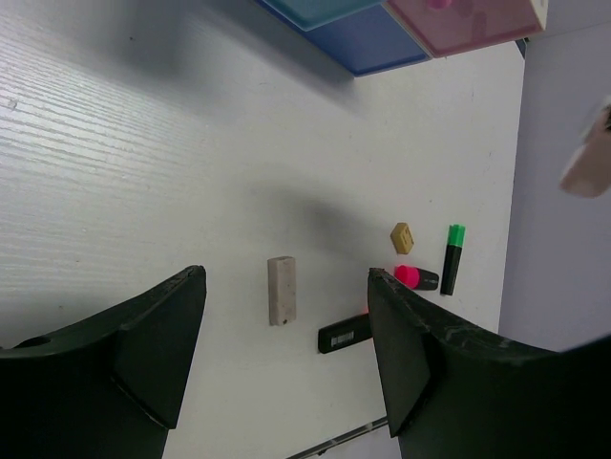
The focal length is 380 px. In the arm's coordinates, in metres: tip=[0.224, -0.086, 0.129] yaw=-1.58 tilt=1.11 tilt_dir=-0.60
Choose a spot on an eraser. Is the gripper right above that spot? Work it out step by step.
Eraser: at (281, 268)
Spot straight below the gripper: (147, 253)
Error right in the picture ≈ 0.103 m
Error up in the picture ≈ -0.019 m
Picture right, in the arm's axes = (cos(yaw), sin(yaw)) = (cos(-1.58), sin(-1.58)) = (-0.009, -1.000)
Picture up, in the arm's axes = (-sin(yaw), cos(yaw)) = (1.000, -0.009)
Move = error right * picture right + error up * picture up = 0.103 * (-0.009, -1.000) + (-0.019) * (1.000, -0.009) = (-0.020, -0.103) m
Target = tip + move = (0.224, -0.086) + (-0.020, -0.103) = (0.204, -0.189) m
Length of the move = sqrt((-0.020)^2 + (-0.103)^2) = 0.105 m
Lined up (within 0.02 m)? 0.105 >= 0.02, so no
